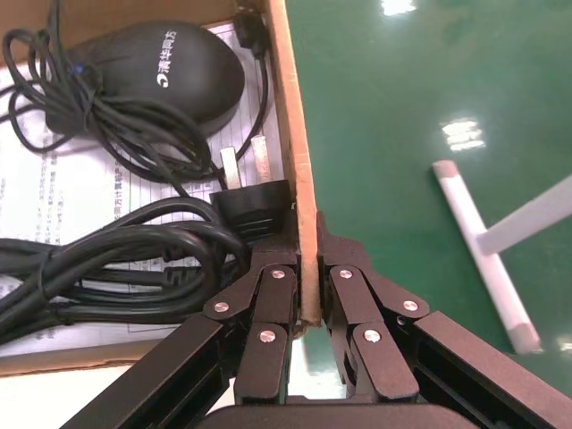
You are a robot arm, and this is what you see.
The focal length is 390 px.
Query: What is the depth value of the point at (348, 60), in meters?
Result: It's 1.356 m away.
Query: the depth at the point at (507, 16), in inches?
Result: Looks like 58.7 in.
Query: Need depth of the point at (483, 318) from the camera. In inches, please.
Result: Looks like 43.0 in.
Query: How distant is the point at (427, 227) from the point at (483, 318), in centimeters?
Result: About 29.6 cm apart.
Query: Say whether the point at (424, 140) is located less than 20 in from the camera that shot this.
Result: no
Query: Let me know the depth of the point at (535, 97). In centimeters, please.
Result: It's about 137.0 cm away.
